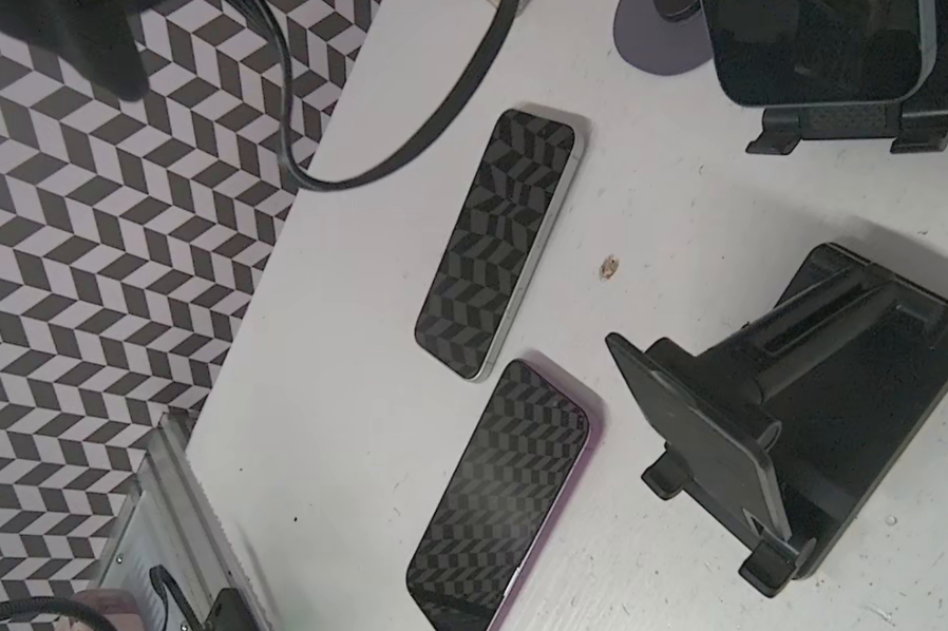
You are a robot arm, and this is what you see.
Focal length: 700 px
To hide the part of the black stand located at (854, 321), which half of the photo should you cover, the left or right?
Right
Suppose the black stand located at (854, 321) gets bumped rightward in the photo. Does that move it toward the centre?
No
